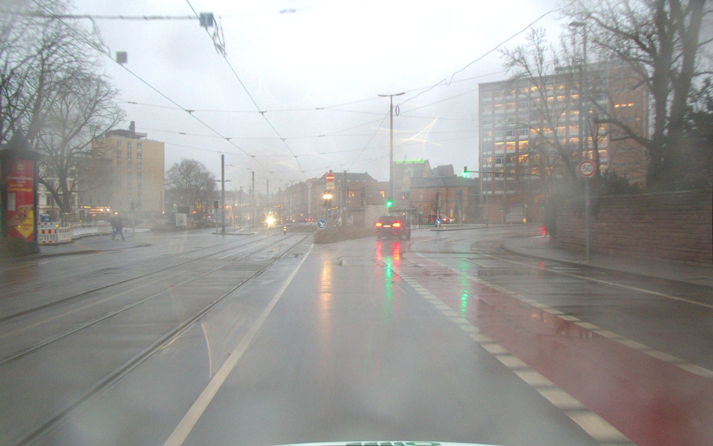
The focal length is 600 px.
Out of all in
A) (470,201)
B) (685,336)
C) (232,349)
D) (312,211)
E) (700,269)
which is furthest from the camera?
(470,201)

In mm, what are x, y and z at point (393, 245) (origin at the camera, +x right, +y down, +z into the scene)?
(2201, 1760, 42938)

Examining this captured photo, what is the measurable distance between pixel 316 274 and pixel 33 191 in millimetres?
16240

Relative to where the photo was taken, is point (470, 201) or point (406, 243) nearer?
point (406, 243)

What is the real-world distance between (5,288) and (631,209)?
2647 cm

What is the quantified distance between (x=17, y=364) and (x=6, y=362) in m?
0.10

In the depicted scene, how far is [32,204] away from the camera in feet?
87.4

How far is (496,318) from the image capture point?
30.9 feet

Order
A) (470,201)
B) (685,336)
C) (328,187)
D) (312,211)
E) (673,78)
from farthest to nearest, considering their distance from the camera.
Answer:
(470,201) > (328,187) > (312,211) > (673,78) > (685,336)

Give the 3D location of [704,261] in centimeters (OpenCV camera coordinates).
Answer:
(1106, 130, 1936)

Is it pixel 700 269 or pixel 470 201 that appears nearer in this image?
pixel 700 269

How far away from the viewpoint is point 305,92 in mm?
40593

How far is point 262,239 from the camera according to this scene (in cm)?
3676

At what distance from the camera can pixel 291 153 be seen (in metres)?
41.0

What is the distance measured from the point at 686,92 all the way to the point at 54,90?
2672cm

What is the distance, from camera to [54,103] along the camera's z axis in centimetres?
2616

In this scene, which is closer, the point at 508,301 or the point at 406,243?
the point at 508,301

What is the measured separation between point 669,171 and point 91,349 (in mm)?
22412

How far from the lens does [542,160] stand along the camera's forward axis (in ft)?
75.0

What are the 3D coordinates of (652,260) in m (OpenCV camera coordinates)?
(10.48, 1.41, 21.64)

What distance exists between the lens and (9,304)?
1080cm

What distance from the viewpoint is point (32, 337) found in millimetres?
7744

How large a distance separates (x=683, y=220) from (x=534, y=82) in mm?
7038
